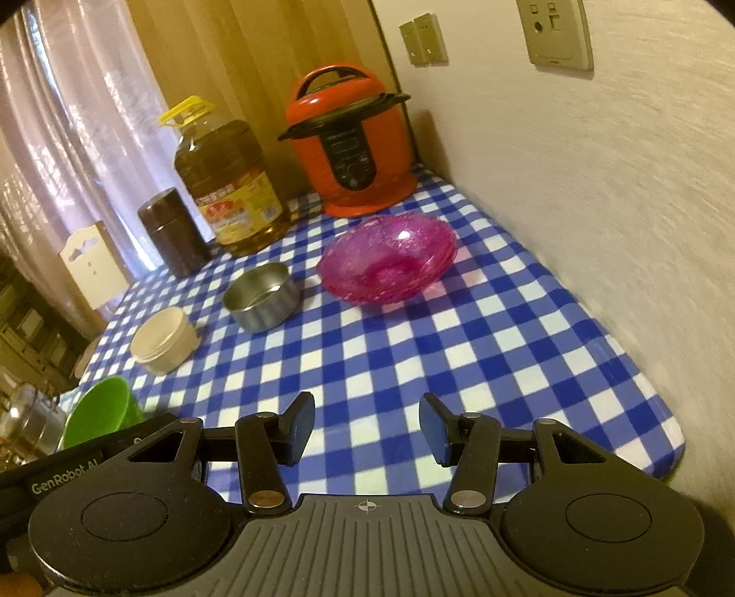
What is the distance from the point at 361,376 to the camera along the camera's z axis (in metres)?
0.365

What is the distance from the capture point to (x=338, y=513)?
5.4 centimetres

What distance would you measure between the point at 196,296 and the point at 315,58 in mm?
578

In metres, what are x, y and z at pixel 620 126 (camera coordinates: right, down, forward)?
(0.196, -0.148, 0.179)

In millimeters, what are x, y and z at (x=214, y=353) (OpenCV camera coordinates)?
(-227, 54, 478)

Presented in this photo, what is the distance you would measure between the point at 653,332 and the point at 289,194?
78.9 centimetres

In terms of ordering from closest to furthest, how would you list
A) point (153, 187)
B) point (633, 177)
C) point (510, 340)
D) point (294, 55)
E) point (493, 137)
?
point (633, 177)
point (510, 340)
point (493, 137)
point (294, 55)
point (153, 187)

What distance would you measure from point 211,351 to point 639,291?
54.7 centimetres

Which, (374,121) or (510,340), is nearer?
(510,340)

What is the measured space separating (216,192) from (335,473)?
534 millimetres

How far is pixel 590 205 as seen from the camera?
0.879 ft

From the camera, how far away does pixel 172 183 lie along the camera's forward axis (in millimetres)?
1420

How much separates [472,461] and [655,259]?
259 mm

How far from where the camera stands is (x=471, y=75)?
14.36 inches

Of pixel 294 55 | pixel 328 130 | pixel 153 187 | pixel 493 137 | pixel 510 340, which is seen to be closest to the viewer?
pixel 510 340

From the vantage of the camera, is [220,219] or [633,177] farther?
[220,219]

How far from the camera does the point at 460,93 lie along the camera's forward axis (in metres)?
0.422

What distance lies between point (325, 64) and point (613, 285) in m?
0.708

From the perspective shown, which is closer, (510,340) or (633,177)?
(633,177)

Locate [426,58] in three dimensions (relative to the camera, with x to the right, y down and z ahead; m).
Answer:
(0.100, -0.436, 0.451)

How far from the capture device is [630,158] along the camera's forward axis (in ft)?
0.610

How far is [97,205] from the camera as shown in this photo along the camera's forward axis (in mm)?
1322

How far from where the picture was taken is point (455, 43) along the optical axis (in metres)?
0.349
